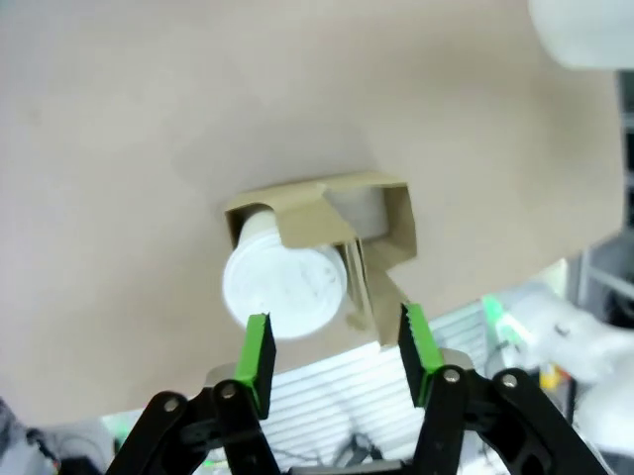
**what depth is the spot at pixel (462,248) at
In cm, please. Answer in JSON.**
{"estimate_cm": 47.4}

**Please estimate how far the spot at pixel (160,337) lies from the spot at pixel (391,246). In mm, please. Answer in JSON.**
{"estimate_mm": 324}

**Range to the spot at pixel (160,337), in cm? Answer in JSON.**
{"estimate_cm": 43.7}

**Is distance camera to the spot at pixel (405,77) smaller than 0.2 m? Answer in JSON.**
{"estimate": false}

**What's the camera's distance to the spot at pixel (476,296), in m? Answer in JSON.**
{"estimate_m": 0.503}

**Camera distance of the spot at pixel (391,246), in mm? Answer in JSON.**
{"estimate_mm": 436}

